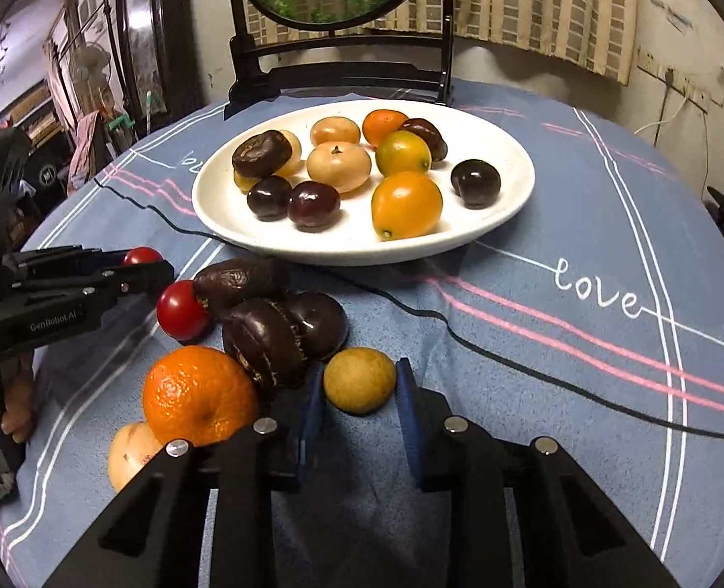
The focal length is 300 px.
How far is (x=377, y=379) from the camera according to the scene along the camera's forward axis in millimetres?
107

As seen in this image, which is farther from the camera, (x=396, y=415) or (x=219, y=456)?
(x=396, y=415)

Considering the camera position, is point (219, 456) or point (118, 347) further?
point (118, 347)

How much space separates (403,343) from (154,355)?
0.446 feet

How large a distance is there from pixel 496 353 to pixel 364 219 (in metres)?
0.11

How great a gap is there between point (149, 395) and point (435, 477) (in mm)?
95

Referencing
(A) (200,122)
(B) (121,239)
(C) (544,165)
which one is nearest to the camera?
(B) (121,239)

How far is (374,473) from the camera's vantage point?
10.0 cm

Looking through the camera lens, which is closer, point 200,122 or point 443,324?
point 443,324

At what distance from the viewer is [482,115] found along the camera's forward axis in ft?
1.05

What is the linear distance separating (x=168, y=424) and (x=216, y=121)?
48.0 cm

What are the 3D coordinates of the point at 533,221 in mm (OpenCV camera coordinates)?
(120, -50, 183)

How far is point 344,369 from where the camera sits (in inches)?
4.28

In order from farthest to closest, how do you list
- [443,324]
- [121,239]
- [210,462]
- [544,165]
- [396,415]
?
[544,165] > [121,239] > [443,324] > [396,415] > [210,462]

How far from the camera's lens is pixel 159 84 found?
0.99m

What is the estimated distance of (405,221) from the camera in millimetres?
146

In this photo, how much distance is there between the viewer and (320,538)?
0.270 feet

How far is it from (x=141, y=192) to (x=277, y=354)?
0.972ft

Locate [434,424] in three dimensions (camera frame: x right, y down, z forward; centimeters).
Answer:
(2.0, 3.7, 7.8)

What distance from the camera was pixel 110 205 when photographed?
250mm

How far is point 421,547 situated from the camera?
7.7 cm

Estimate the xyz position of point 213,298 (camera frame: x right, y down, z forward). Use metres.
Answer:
(-0.064, 0.002, 0.120)

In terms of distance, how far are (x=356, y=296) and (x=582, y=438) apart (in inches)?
5.17
